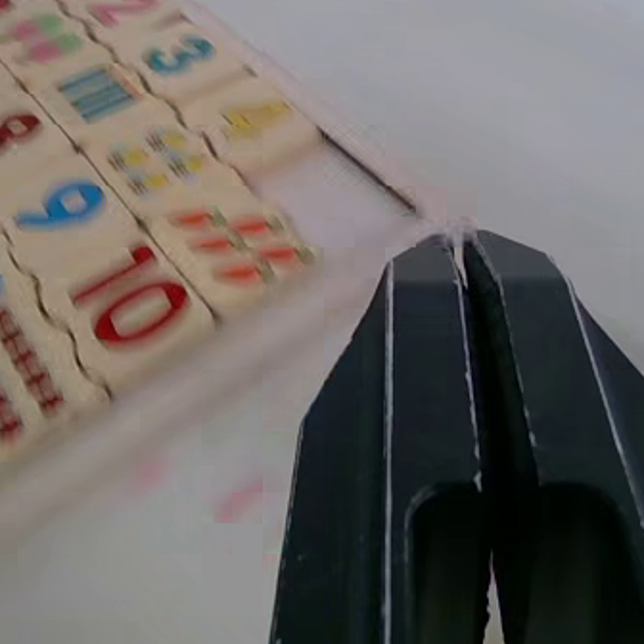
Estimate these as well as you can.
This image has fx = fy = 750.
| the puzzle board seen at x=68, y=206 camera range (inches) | 7.3 |
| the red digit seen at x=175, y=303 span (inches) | 0.8 |
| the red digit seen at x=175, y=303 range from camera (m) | 0.166 |
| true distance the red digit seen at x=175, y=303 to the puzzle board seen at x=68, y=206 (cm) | 4.4 |
